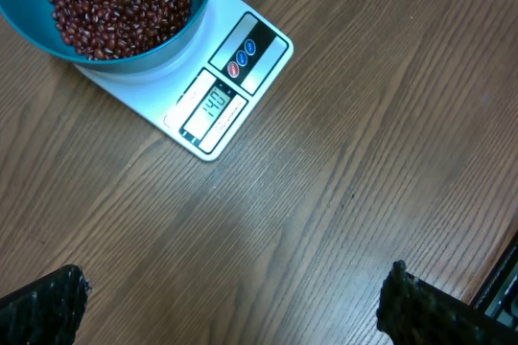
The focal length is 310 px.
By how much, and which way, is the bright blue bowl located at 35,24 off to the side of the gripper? Left 0.160 metres
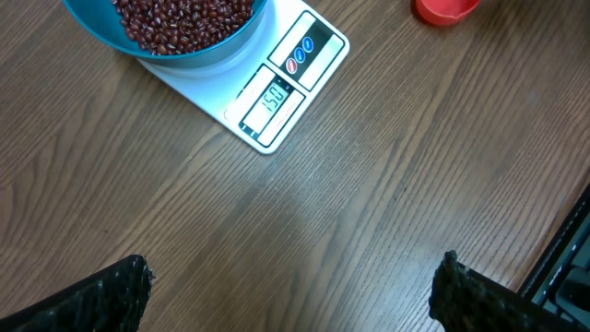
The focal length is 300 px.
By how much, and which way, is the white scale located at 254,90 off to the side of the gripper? Left 0.042 metres
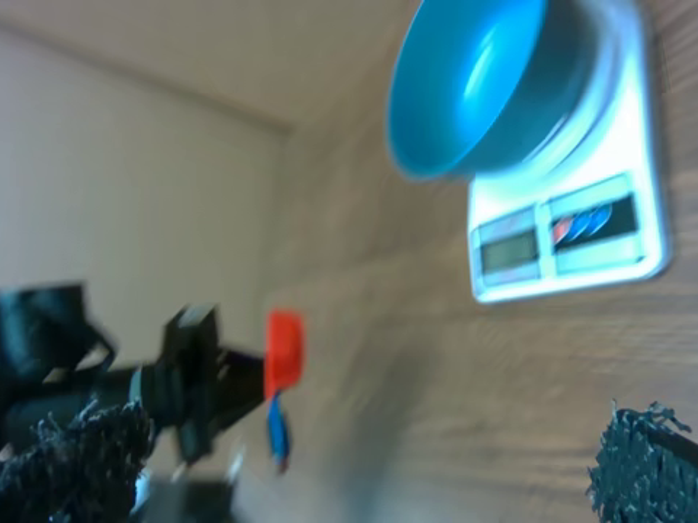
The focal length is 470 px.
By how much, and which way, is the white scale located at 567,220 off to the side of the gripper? Right 0.123 metres
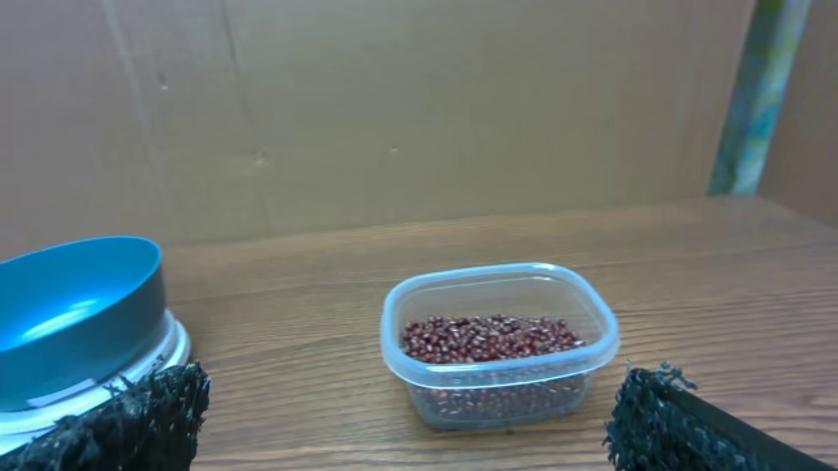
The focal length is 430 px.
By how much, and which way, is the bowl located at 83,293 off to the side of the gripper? Left 0.313 metres
